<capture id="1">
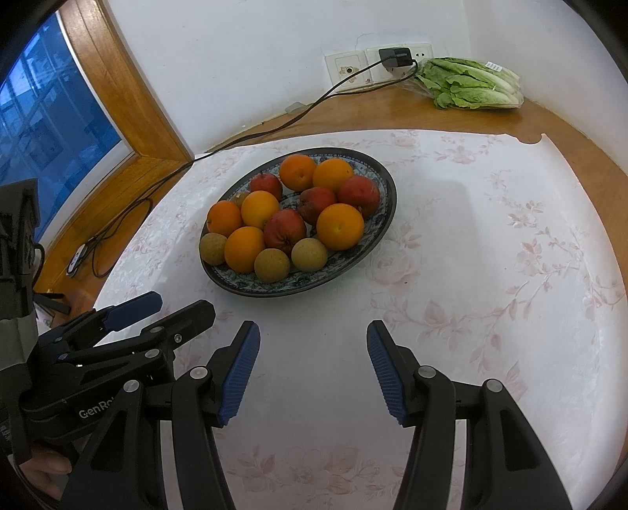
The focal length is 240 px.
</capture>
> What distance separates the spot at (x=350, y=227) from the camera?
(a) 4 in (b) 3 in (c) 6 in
(c) 6 in
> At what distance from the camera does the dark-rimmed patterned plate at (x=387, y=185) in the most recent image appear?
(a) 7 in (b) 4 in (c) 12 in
(a) 7 in
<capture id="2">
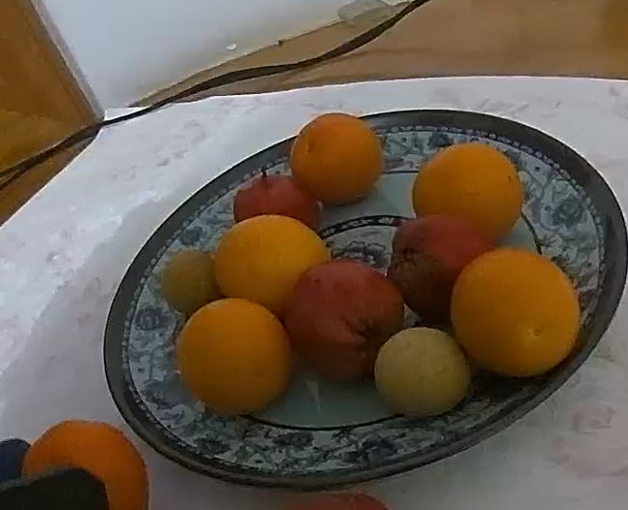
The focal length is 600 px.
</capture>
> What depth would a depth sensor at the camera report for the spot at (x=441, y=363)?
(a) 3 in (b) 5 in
(b) 5 in
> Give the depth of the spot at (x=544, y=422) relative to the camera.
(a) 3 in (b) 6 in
(b) 6 in
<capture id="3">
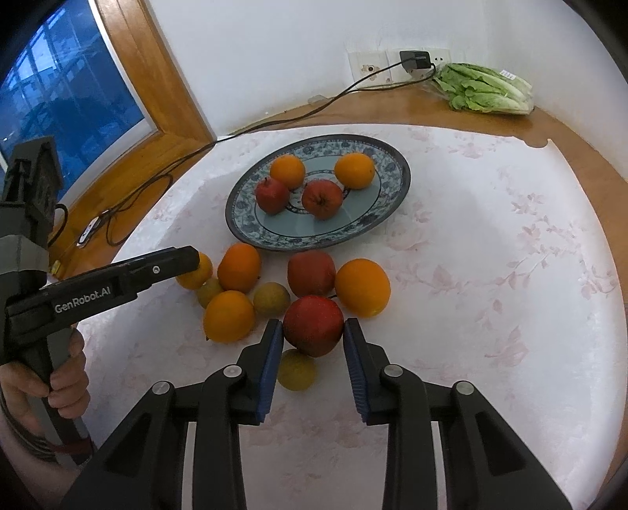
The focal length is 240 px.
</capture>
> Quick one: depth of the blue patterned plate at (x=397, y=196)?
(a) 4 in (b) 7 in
(b) 7 in
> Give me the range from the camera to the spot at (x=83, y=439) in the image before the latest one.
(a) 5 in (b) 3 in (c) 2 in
(a) 5 in
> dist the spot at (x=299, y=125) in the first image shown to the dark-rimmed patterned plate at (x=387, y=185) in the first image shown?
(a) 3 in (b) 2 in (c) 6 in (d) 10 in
(d) 10 in
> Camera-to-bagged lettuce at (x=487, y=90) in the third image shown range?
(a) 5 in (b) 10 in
(b) 10 in
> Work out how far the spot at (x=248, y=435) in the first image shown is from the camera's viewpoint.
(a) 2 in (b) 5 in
(b) 5 in
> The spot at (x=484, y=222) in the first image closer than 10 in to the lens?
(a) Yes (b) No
(a) Yes
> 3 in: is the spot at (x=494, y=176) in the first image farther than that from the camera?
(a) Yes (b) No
(a) Yes
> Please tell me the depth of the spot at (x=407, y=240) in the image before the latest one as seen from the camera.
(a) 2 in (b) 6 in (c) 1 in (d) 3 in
(b) 6 in
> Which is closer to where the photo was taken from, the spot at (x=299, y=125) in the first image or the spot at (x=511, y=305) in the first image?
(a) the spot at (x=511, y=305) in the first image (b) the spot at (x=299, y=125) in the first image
(a) the spot at (x=511, y=305) in the first image
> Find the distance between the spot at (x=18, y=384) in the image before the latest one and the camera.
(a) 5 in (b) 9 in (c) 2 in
(b) 9 in
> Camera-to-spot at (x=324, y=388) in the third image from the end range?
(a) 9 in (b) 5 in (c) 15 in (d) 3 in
(b) 5 in
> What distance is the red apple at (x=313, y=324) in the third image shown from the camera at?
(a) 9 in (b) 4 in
(b) 4 in
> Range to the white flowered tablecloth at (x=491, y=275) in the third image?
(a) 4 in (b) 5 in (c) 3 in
(b) 5 in
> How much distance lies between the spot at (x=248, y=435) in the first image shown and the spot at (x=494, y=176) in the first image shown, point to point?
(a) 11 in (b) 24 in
(a) 11 in
